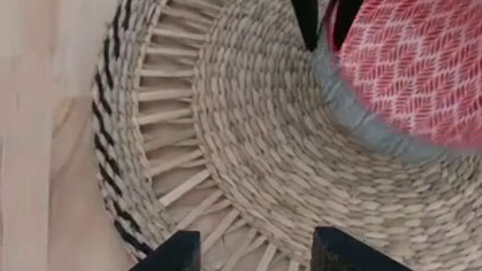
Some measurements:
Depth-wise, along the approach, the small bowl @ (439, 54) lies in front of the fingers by 17.4 cm.
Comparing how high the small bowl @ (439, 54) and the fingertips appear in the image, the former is higher.
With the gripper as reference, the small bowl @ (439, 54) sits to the right.
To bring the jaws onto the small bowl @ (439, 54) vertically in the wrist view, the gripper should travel 2.6 cm up.
